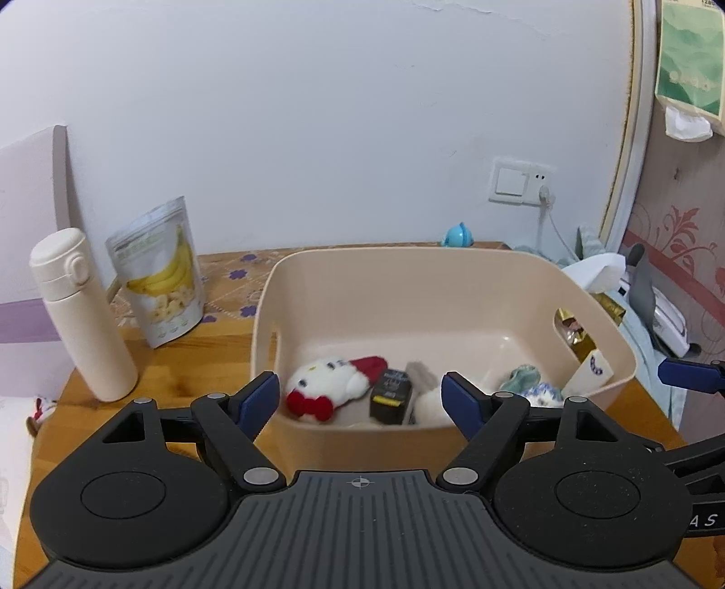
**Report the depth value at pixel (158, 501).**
Roughly 4.7 centimeters

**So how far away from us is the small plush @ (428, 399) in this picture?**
Roughly 25.6 centimeters

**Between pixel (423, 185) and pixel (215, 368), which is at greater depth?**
Pixel (423, 185)

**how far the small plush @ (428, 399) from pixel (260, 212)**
Roughly 42.9 centimeters

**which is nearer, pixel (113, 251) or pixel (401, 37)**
Pixel (113, 251)

